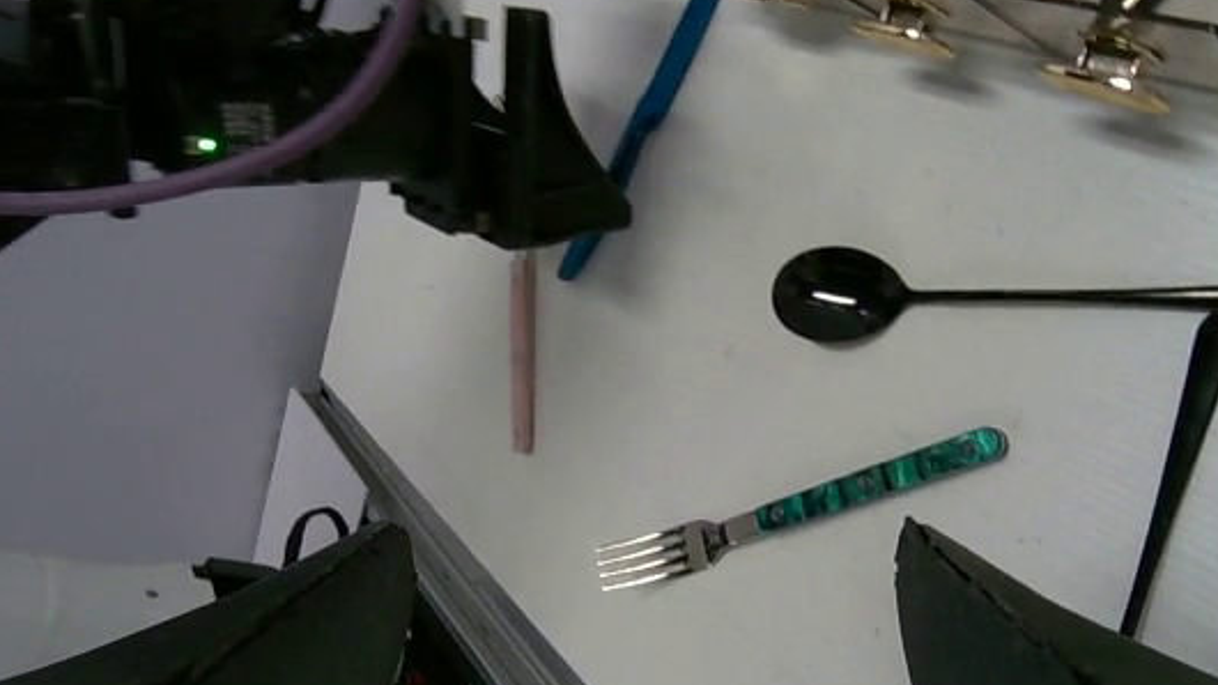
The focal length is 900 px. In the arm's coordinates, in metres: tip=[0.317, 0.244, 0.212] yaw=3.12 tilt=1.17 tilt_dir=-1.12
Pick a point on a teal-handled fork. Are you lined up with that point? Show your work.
Teal-handled fork: pixel (674, 552)
Spot straight below the gripper: (1135, 526)
Error right in the image ≈ -0.217 m
Error up in the image ≈ -0.019 m
Image right, in the arm's axes = (cos(yaw), sin(yaw)) = (cos(3.12), sin(3.12)) = (-1.000, 0.022)
Image up, in the arm's axes = (-sin(yaw), cos(yaw)) = (-0.022, -1.000)
Move = error right × image right + error up × image up = -0.217 × (-1.000, 0.022) + (-0.019) × (-0.022, -1.000) = (0.217, 0.014) m
New position = tip + move = (0.317, 0.244) + (0.217, 0.014) = (0.534, 0.258) m
Distance to move = √(0.217² + 0.014²) = 0.217 m
Lined up (within 0.02 m)? 0.217 ≥ 0.02, so no
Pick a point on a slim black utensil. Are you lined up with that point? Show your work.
Slim black utensil: pixel (1214, 343)
Spot straight below the gripper: (1135, 526)
Error right in the image ≈ 0.026 m
Error up in the image ≈ 0.056 m
Image right, in the arm's axes = (cos(yaw), sin(yaw)) = (cos(3.12), sin(3.12)) = (-1.000, 0.022)
Image up, in the arm's axes = (-sin(yaw), cos(yaw)) = (-0.022, -1.000)
Move = error right × image right + error up × image up = 0.026 × (-1.000, 0.022) + 0.056 × (-0.022, -1.000) = (-0.027, -0.055) m
New position = tip + move = (0.317, 0.244) + (-0.027, -0.055) = (0.290, 0.189) m
Distance to move = √((-0.027)² + (-0.055)²) = 0.061 m
Lined up (within 0.02 m)? 0.061 ≥ 0.02, so no
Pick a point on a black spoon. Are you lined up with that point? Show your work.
Black spoon: pixel (837, 297)
Spot straight below the gripper: (1135, 526)
Error right in the image ≈ -0.104 m
Error up in the image ≈ 0.088 m
Image right, in the arm's axes = (cos(yaw), sin(yaw)) = (cos(3.12), sin(3.12)) = (-1.000, 0.022)
Image up, in the arm's axes = (-sin(yaw), cos(yaw)) = (-0.022, -1.000)
Move = error right × image right + error up × image up = -0.104 × (-1.000, 0.022) + 0.088 × (-0.022, -1.000) = (0.102, -0.090) m
New position = tip + move = (0.317, 0.244) + (0.102, -0.090) = (0.419, 0.154) m
Distance to move = √(0.102² + (-0.090)²) = 0.136 m
Lined up (within 0.02 m)? 0.136 ≥ 0.02, so no
